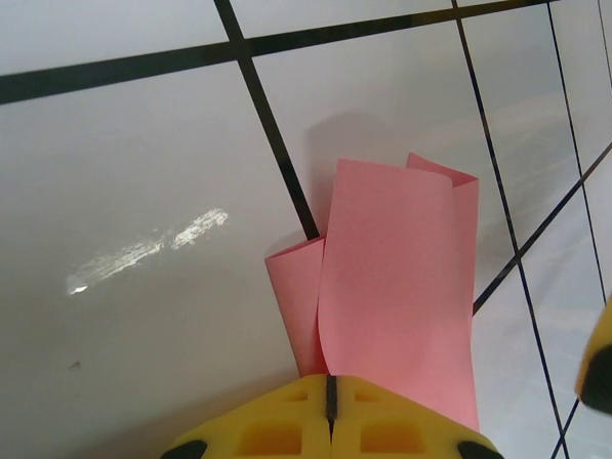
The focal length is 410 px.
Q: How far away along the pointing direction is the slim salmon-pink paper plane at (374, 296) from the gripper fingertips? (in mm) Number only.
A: 15
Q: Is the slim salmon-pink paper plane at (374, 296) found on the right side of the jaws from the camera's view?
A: yes
